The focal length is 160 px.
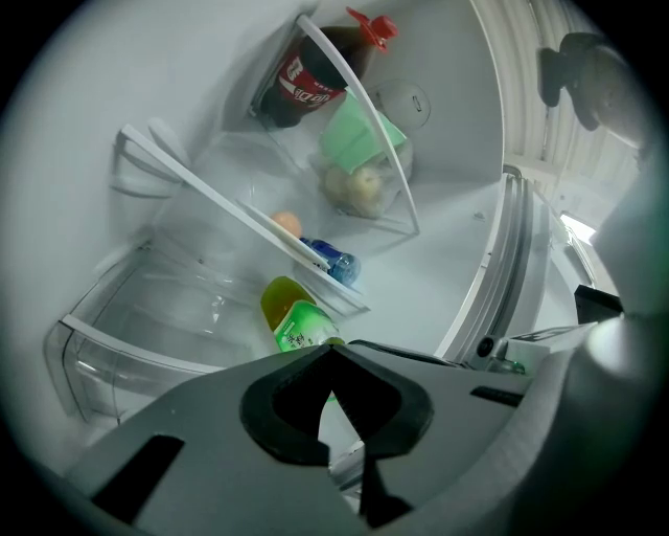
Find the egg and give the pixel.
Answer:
[286,224]

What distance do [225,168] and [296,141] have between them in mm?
189

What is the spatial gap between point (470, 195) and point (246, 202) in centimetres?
52.5

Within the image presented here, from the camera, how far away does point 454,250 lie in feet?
0.86

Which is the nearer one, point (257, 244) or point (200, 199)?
point (200, 199)

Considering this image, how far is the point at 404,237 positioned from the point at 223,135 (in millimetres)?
464

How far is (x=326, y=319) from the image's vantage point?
27.2cm

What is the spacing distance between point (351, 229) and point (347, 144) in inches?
9.46

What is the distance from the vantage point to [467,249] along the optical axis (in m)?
0.24

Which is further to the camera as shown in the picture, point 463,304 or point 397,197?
point 397,197

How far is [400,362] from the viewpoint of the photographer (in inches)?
2.81

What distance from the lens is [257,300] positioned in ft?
1.40

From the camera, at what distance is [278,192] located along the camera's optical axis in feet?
1.22

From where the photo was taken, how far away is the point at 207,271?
12.97 inches

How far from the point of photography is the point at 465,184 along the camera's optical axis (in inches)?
11.27

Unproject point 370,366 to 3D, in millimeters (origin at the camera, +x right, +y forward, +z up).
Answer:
(20, 73, -51)

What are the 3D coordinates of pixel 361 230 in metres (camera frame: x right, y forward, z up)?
(0.079, 0.418, 0.100)

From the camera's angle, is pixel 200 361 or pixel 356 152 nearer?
pixel 356 152
